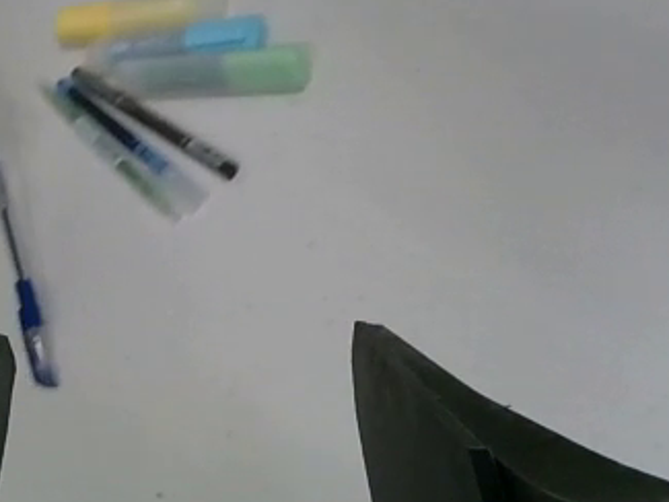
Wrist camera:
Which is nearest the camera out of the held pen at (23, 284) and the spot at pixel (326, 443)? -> The spot at pixel (326, 443)
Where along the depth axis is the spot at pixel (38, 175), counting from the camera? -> 48.7 cm
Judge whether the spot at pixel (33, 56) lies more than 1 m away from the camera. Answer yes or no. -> No
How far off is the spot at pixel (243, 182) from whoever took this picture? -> 43.4 cm
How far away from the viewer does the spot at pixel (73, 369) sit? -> 43.9 cm
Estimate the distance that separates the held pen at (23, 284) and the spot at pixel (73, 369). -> 6.1 cm
